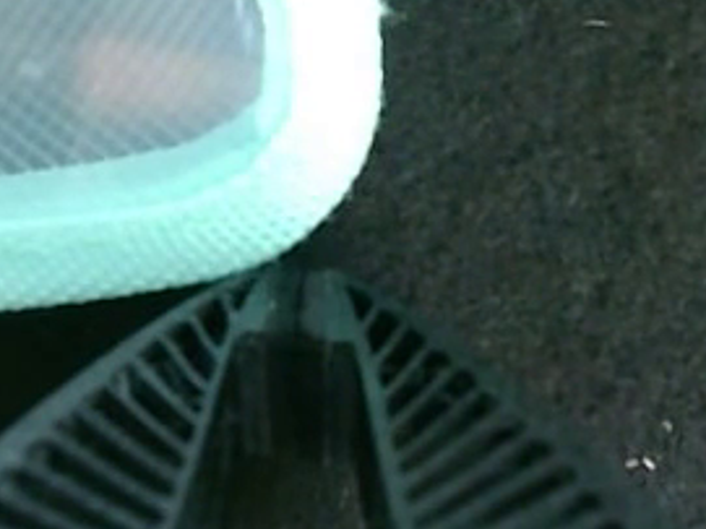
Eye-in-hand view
How far does the camera sit from the spot at (420, 415), in cm? Return JSON.
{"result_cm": 10.9}
Straight-line distance, the spot at (222, 69) to the spot at (699, 285), in cm? Return JSON.
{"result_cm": 6.5}
Estimate the true distance between the spot at (347, 254) and the spot at (61, 95). In cm, please. Return JSON.
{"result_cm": 4.0}
Could you estimate how far the spot at (222, 69) is from the camera, in cm? Return JSON.
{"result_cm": 13.4}
Between the spot at (214, 209) and the spot at (6, 11), what's the distance, in cm? Return JSON.
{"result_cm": 3.6}
Tell me how far into the scene the spot at (347, 254) sits, measured from the camera. In cm, please. Return JSON.
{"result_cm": 14.9}
